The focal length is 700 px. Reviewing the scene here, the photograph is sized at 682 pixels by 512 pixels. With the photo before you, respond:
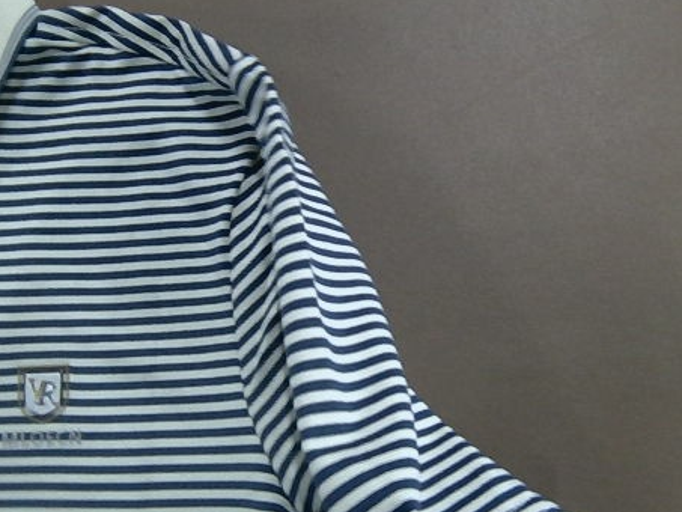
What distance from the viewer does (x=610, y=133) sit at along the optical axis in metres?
0.256

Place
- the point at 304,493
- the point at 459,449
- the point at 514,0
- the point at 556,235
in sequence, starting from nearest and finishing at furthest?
the point at 459,449 < the point at 304,493 < the point at 556,235 < the point at 514,0

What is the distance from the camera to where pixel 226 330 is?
261 millimetres

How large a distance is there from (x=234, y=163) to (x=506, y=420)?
140 mm

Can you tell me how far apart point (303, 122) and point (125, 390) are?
12.4cm

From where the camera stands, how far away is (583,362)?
241 millimetres

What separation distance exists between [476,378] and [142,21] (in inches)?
7.72

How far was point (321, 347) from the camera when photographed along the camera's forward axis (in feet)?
0.697

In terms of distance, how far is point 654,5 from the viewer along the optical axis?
263mm

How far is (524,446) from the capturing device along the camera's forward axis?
0.239m

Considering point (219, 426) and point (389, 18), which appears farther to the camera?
point (389, 18)

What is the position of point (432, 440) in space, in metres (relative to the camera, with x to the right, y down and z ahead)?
(0.028, 0.056, 0.210)

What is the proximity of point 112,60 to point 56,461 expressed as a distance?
0.530ft

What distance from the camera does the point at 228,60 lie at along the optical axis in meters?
0.276

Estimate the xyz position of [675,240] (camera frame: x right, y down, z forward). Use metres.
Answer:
(0.119, -0.006, 0.244)

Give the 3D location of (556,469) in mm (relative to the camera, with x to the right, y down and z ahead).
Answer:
(74, 73, 235)

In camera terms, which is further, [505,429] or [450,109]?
[450,109]

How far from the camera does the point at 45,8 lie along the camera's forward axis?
31.0 cm

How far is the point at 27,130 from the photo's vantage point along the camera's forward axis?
0.294m

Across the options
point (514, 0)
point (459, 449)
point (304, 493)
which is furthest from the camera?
point (514, 0)

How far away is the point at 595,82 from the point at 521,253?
7.1 centimetres

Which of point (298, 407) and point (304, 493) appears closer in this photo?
point (298, 407)

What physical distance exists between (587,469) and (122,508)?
16.7 cm
